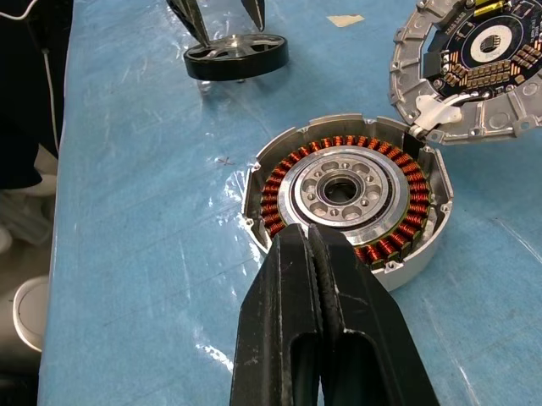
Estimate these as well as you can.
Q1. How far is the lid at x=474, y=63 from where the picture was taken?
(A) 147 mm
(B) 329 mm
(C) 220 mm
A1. A

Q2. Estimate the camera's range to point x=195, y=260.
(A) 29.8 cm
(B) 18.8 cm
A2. B

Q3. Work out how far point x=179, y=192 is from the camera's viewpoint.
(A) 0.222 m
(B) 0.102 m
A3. A

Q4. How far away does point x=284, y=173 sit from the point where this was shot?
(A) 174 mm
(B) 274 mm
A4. A

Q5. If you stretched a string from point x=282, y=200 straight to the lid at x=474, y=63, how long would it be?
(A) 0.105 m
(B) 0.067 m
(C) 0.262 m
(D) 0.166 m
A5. A

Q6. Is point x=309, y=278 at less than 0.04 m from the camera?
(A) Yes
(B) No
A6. B

